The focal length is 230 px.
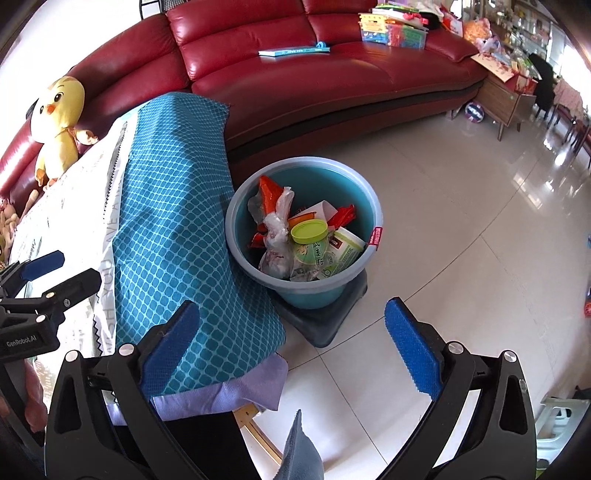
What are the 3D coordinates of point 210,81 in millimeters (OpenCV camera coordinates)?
(-343, -660, 746)

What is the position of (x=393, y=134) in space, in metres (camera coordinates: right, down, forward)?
(0.540, -0.551, 1.034)

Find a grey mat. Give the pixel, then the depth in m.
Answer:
(325,321), 0.536 m

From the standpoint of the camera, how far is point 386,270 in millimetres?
709

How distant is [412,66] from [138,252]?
47.29 inches

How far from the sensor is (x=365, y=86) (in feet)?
2.158

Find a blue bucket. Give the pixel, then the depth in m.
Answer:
(355,192), 0.369 m

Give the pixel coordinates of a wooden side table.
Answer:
[505,95]

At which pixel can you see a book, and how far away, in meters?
[292,51], 0.738 meters

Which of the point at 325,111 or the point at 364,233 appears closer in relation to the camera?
the point at 364,233

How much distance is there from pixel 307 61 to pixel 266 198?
70.7cm

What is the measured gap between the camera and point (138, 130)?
0.416 m

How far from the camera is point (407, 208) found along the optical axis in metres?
0.815

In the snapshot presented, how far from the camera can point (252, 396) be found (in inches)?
7.23

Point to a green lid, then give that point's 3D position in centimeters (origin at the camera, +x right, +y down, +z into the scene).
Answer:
(309, 230), at (2.6, -1.1, 33.7)

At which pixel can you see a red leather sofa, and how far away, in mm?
(332,81), 634 mm

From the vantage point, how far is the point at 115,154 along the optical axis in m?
0.390

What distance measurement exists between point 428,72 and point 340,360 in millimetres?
1275

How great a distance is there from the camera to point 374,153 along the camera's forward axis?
97.5cm

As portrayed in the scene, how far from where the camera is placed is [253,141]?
676 mm

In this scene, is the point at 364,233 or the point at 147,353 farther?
the point at 364,233

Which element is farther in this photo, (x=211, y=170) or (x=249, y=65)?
(x=249, y=65)

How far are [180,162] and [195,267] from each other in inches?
7.34
